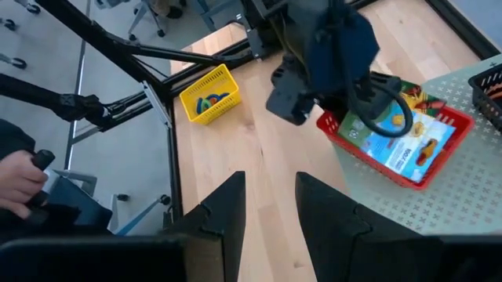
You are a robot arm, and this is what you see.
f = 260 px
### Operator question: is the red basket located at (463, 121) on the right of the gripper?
Yep.

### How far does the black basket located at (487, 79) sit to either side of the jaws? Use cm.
28.8 cm right.

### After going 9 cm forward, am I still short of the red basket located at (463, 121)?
Yep.

